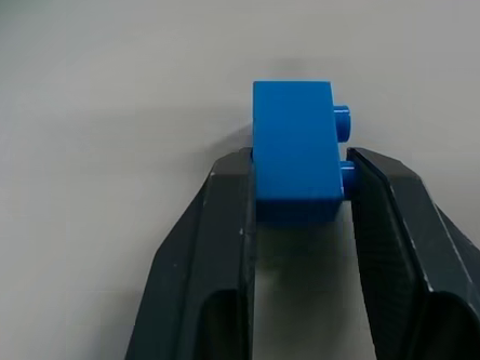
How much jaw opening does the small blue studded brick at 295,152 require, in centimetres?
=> ~1.9 centimetres
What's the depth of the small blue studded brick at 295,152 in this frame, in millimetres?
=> ~91 millimetres
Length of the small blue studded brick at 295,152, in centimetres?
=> ~3.4 centimetres
